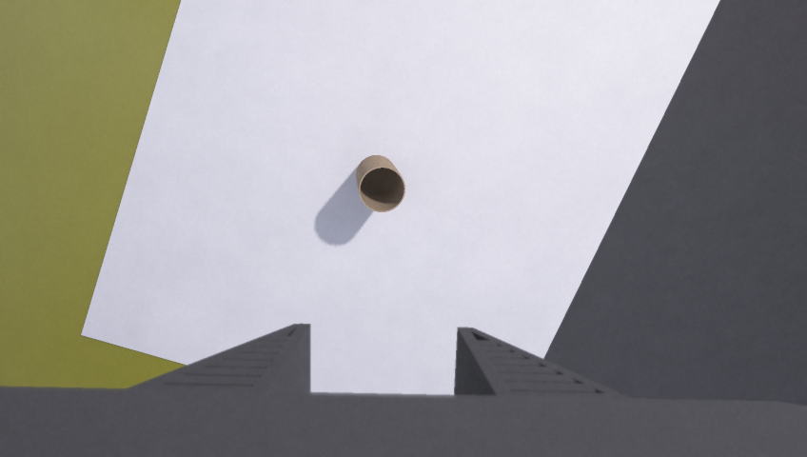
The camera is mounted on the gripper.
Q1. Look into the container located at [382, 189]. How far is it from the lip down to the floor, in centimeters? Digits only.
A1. 5.8

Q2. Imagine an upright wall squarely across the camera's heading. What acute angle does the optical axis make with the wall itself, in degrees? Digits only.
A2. 17

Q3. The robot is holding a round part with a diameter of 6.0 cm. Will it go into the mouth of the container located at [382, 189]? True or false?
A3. false

